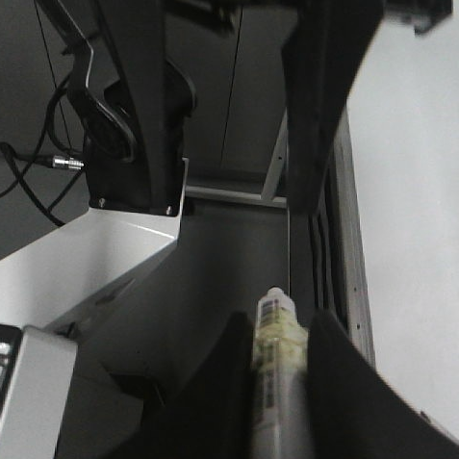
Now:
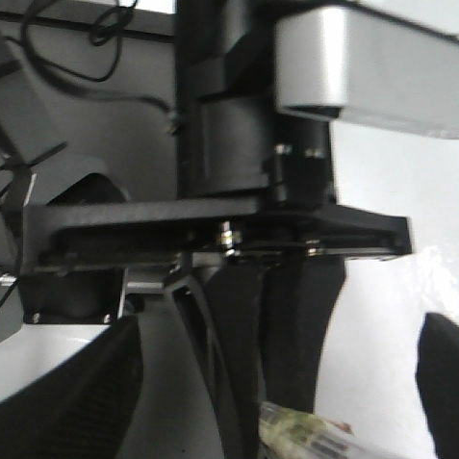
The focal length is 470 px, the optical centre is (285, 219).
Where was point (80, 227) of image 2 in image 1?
moved
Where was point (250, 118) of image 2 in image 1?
moved
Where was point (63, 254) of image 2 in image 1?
moved
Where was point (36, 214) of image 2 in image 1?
moved
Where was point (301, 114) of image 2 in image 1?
moved
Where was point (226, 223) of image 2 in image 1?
moved
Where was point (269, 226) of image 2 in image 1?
moved
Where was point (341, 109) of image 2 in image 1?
moved
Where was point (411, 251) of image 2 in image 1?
moved
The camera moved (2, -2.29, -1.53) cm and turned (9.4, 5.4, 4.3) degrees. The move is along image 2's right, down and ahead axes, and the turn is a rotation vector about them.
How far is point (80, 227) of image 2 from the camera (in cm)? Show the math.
Match in image 1: it moved, so can't triangulate
Depth by eye ≈ 14.8 cm
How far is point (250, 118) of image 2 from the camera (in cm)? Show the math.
Match in image 1: it moved, so can't triangulate
Depth by eye ≈ 16.3 cm
